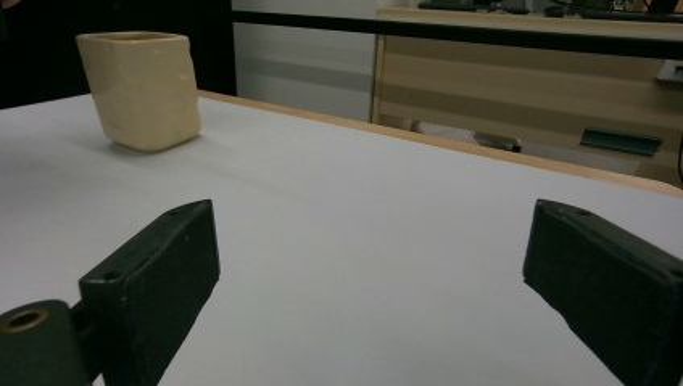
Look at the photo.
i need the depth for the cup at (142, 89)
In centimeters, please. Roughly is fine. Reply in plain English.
From the lens, the cup at (142, 89) is about 33 centimeters away.
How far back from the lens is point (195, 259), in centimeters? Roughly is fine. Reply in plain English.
In camera coordinates, point (195, 259) has a depth of 8 centimeters.
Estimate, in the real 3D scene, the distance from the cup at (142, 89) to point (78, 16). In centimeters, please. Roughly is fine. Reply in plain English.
A straight line from the cup at (142, 89) to point (78, 16) would be 89 centimeters long.
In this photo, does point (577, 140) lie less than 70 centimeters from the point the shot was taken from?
No.
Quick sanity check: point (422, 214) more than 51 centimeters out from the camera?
No.
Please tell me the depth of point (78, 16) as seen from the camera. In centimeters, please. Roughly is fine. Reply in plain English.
Looking through the camera, point (78, 16) is about 95 centimeters away.
